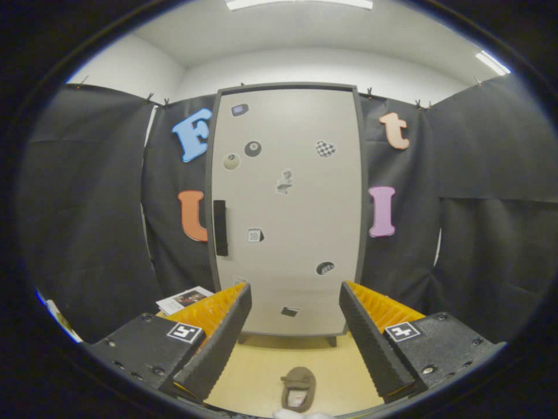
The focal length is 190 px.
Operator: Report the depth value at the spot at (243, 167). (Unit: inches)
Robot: 18.7
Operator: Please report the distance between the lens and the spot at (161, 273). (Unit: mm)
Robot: 1093
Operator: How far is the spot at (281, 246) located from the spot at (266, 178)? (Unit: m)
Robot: 0.204
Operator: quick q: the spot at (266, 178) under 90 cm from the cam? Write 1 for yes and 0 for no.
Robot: 1
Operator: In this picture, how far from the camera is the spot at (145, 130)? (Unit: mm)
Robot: 968
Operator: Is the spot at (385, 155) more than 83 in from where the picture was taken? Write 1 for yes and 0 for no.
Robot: 0
